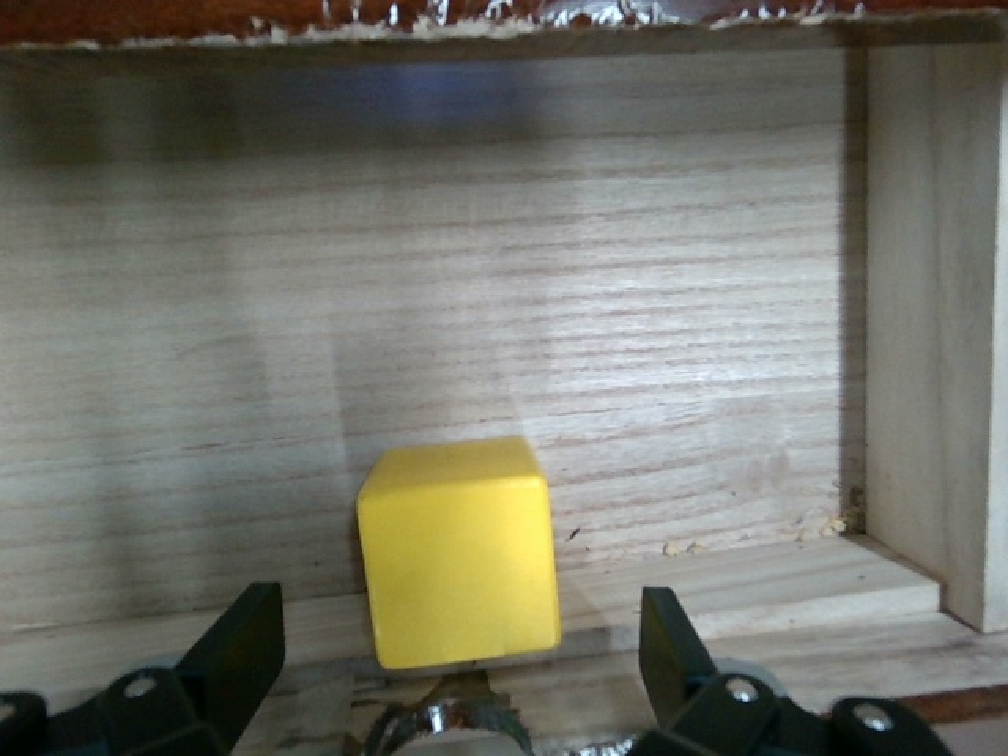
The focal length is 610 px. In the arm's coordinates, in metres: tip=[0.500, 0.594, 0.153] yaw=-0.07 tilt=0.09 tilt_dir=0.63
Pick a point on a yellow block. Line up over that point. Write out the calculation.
Yellow block: at (460, 552)
Spot straight below the gripper: (467, 602)
Gap right in the image ≈ -0.002 m
Gap up in the image ≈ 0.018 m
Image right, in the arm's axes = (cos(yaw), sin(yaw)) = (cos(-0.07), sin(-0.07)) = (0.998, -0.070)
Image up, in the arm's axes = (-sin(yaw), cos(yaw)) = (0.070, 0.998)
Move = gap right · image right + gap up · image up = -0.002 · (0.998, -0.070) + 0.018 · (0.070, 0.998) = (-0.001, 0.018) m
Goal = tip + move = (0.500, 0.594) + (-0.001, 0.018) = (0.499, 0.612) m
Distance to move = √((-0.001)² + 0.018²) = 0.018 m
Lined up before moving (within 0.02 m)? 0.018 < 0.02, so yes
